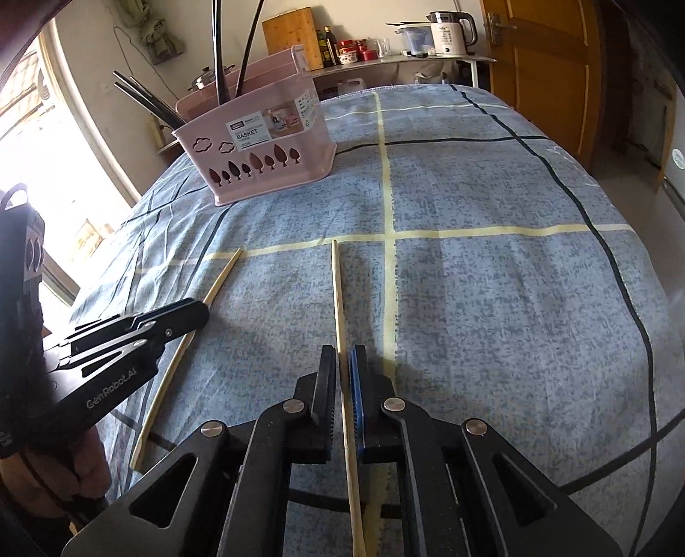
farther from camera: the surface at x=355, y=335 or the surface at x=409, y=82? The surface at x=409, y=82.
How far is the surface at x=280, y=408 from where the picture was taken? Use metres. Approximately 0.077 m.
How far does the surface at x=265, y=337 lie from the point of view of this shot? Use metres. Approximately 0.150 m.
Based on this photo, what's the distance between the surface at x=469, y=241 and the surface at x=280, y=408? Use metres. Approximately 0.142 m.
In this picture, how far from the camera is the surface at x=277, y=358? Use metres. Approximately 0.139 m.
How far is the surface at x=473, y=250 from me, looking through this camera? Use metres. Approximately 0.146 m.
